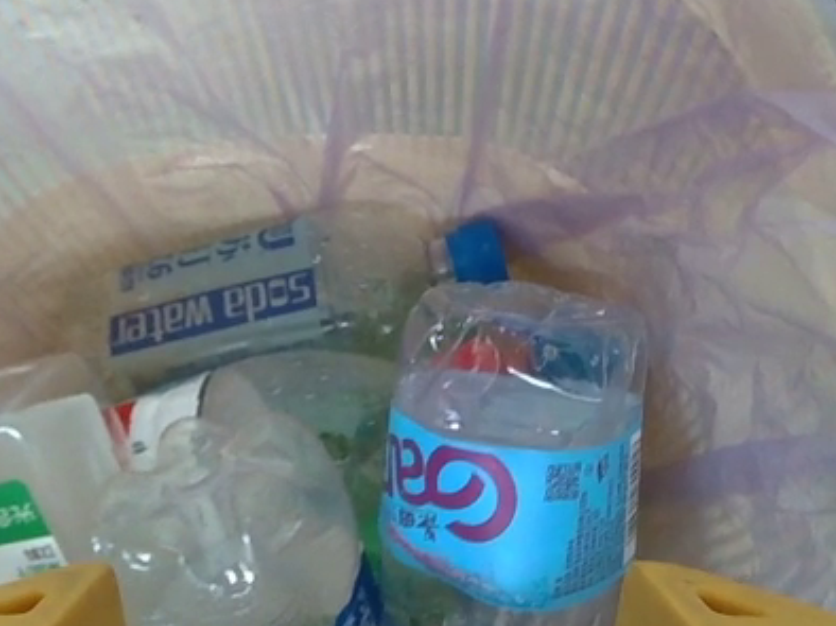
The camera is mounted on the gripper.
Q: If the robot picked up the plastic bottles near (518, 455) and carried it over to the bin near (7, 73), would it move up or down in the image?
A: Up.
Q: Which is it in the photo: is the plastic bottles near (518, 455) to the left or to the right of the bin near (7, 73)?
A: Right.
